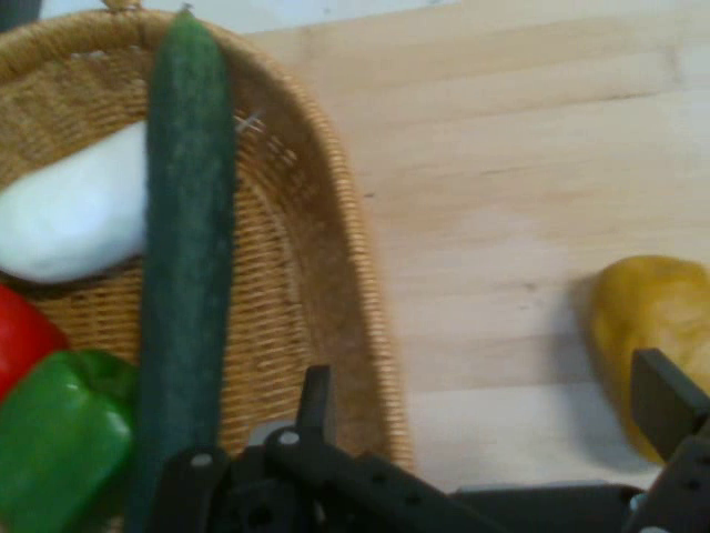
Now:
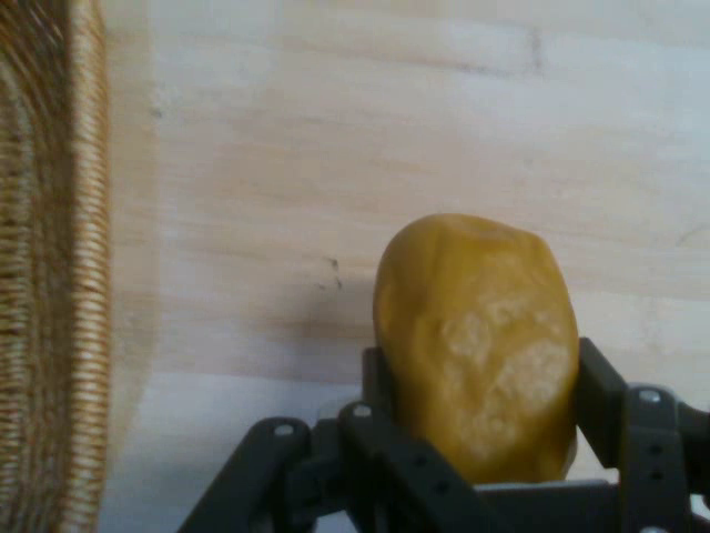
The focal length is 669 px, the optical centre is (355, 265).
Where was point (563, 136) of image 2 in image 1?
out of view
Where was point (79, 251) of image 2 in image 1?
[371, 332]
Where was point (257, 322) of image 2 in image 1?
[481, 345]
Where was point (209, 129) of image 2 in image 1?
[410, 199]
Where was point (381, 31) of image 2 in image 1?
[533, 84]
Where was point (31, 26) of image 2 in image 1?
[269, 151]
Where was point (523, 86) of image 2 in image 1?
[667, 102]
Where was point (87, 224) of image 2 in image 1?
[373, 312]
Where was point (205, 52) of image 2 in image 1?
[395, 137]
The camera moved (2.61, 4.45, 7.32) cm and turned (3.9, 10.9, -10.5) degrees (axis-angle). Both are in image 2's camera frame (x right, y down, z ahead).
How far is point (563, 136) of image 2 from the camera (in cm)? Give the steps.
In image 1: out of view, so can't triangulate
Depth ≈ 29.2 cm
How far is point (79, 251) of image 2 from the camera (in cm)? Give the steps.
In image 1: (371, 332)
Lens distortion: small
With the camera's turn undone = (371, 332) rotated by (-3.9, -10.9, 10.5) degrees = (226, 370)
Shift in x = 226 - 79 = 147 px
Pixels from centre = 226 - 355 = -129 px
Depth = (focal length * move right - pixels from centre * move ahead) / shift = (669 * 2.61 - (-129) * 7.32) / 147 = (1746.09 - (-944.28)) / 147 = 2690.37 / 147 = 18.3 cm
